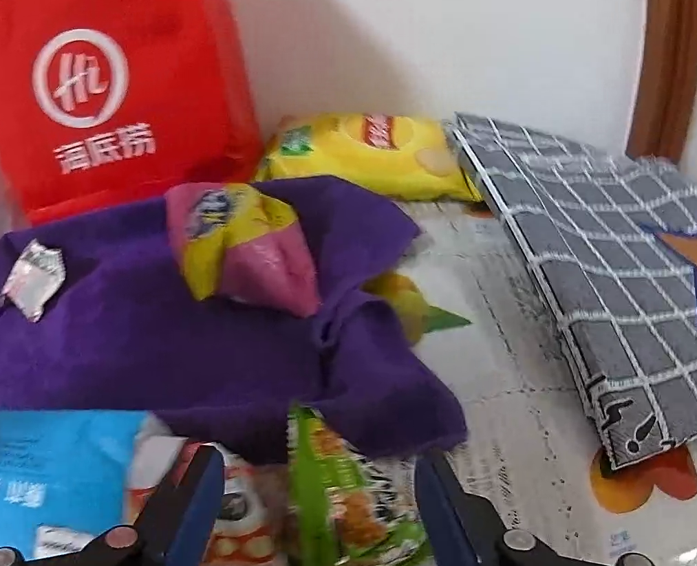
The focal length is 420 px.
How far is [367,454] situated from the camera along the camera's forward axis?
184mm

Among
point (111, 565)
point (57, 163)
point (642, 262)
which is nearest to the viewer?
point (111, 565)

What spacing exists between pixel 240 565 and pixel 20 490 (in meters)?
0.095

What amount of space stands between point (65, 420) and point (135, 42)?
0.249 m

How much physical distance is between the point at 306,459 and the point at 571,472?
13.3 cm

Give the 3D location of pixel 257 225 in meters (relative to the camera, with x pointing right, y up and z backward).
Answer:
(-0.051, 0.033, -0.236)

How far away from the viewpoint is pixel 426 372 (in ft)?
0.683

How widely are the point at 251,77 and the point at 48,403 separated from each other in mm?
338

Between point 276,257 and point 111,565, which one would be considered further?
point 276,257

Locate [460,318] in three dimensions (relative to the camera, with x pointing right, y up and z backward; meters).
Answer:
(0.067, -0.020, -0.248)

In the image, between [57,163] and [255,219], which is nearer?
[255,219]

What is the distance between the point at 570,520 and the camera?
0.154 metres

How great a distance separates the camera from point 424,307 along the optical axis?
0.255 m

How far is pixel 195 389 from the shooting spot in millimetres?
215

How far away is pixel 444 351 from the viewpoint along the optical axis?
0.755ft

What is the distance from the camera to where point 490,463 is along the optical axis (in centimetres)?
18.1

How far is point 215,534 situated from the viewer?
10.9 centimetres

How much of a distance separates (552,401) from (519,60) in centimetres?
35.9

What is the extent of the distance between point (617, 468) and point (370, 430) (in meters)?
0.123

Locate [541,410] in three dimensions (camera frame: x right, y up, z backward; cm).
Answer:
(10.3, -6.3, -19.9)

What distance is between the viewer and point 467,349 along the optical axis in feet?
0.757

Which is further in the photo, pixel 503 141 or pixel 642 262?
pixel 503 141

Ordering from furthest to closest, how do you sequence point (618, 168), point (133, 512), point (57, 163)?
1. point (618, 168)
2. point (57, 163)
3. point (133, 512)
